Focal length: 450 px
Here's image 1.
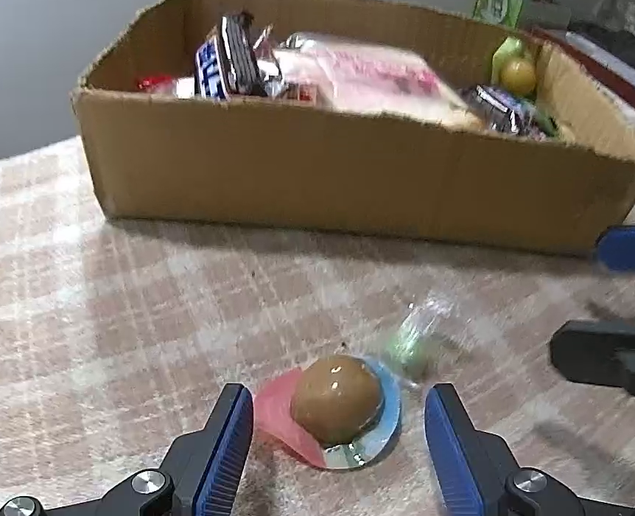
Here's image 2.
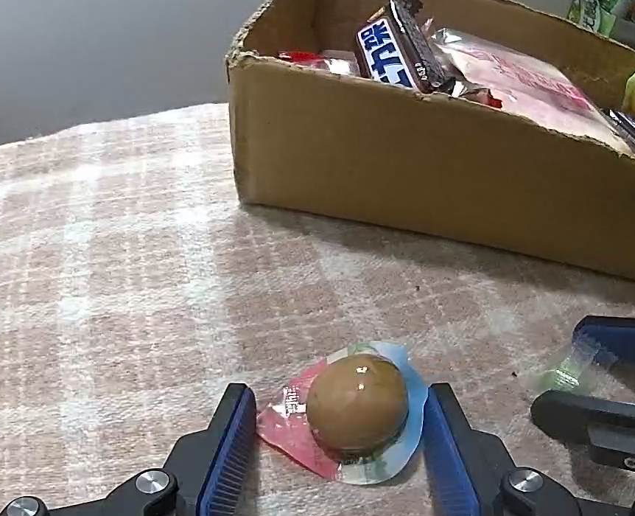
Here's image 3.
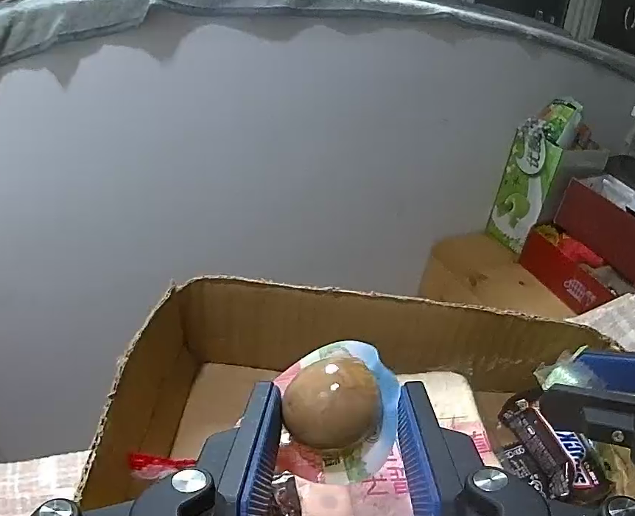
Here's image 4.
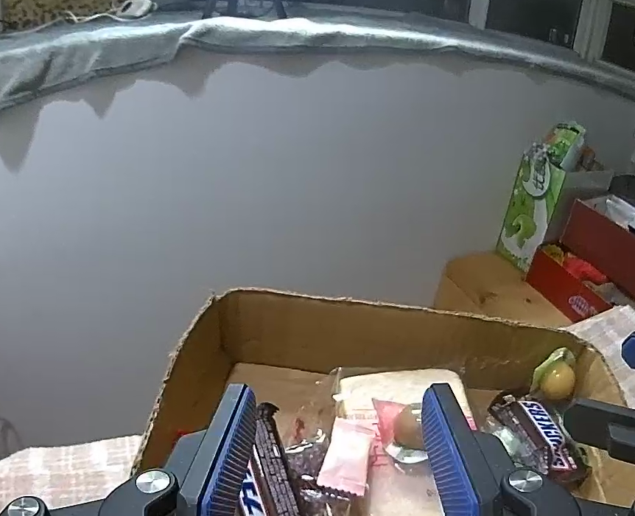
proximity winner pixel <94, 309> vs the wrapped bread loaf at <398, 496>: The wrapped bread loaf at <398, 496>
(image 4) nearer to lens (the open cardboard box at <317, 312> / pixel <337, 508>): Pixel <337, 508>
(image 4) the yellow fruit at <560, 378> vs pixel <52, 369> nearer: The yellow fruit at <560, 378>
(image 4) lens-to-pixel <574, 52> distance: 1.723 m
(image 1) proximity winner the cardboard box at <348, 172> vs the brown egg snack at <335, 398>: The brown egg snack
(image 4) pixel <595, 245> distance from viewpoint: 0.764 m
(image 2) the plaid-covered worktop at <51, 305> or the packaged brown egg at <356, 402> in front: The packaged brown egg
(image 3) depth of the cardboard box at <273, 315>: 0.243 m
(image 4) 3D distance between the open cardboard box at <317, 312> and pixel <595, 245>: 0.721 m
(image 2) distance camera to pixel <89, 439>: 0.114 m
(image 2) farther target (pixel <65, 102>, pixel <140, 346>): Pixel <65, 102>
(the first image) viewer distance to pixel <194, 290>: 0.173 m
